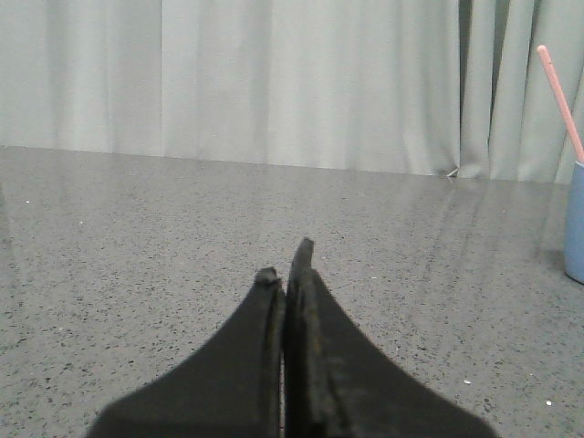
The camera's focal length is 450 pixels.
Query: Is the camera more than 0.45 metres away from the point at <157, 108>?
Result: Yes
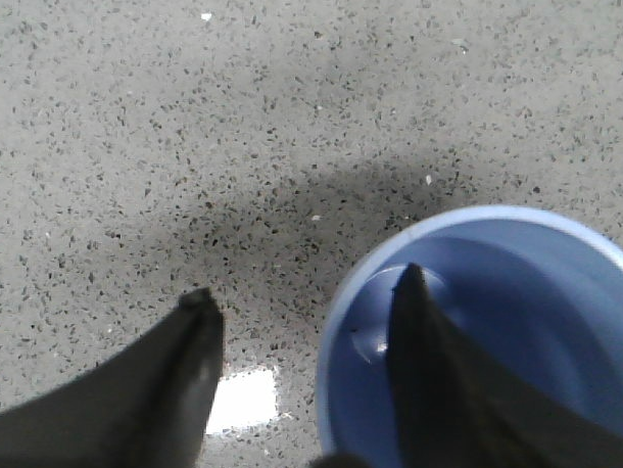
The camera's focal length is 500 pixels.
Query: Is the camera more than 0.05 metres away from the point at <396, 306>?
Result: Yes
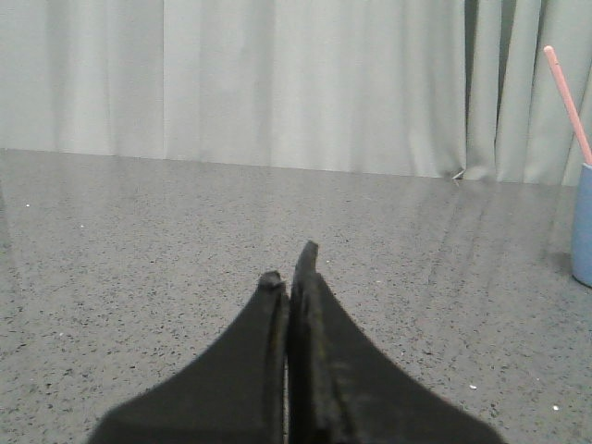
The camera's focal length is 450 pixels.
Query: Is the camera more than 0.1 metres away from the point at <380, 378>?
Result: No
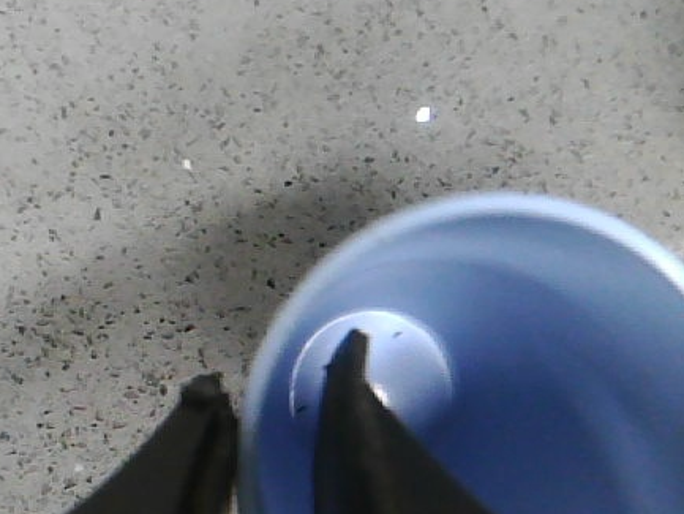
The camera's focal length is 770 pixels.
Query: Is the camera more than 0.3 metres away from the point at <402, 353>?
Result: No
